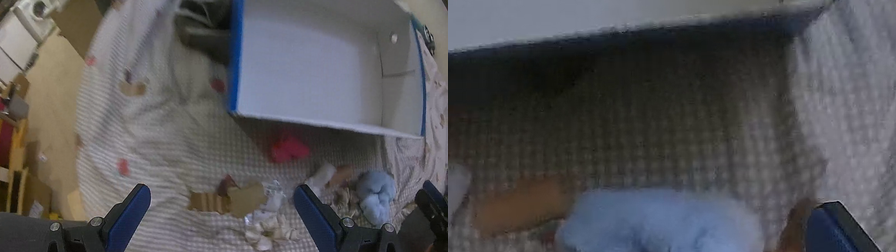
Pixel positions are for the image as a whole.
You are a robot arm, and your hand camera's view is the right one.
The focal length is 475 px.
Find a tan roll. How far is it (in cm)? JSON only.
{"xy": [523, 203], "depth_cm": 24.0}
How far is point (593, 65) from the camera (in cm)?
28.0
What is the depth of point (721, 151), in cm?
23.6
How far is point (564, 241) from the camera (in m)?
0.197
